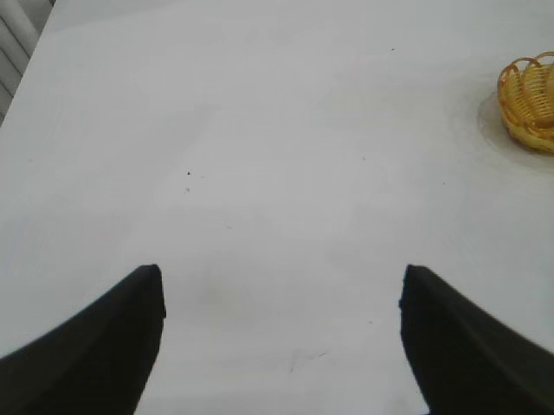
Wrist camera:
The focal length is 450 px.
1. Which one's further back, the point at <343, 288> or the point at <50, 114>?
point at <50, 114>
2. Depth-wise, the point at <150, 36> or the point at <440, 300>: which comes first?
point at <440, 300>
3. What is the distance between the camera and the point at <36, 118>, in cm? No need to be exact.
46
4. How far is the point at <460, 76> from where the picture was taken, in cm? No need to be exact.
50
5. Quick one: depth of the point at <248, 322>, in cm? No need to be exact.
34
